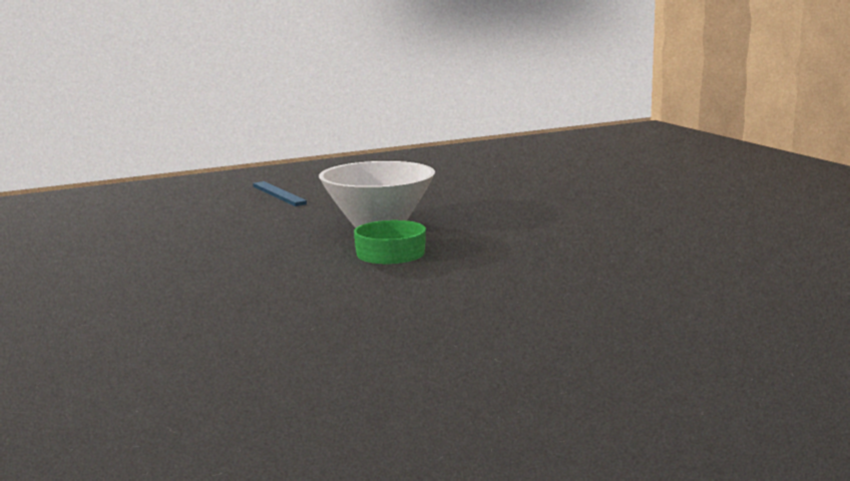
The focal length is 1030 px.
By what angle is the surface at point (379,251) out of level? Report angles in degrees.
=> 86°
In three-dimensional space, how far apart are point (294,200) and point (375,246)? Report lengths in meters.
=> 0.244 meters
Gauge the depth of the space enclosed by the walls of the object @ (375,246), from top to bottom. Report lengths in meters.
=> 0.021 meters
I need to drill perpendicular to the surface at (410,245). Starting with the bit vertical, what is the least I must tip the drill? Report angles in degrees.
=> 87°
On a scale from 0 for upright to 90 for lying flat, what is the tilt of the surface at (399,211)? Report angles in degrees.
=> 34°
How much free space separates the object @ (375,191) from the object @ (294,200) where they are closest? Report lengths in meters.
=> 0.080 meters
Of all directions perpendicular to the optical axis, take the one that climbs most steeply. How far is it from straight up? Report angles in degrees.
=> 16°
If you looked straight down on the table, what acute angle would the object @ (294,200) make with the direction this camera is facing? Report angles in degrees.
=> 32°
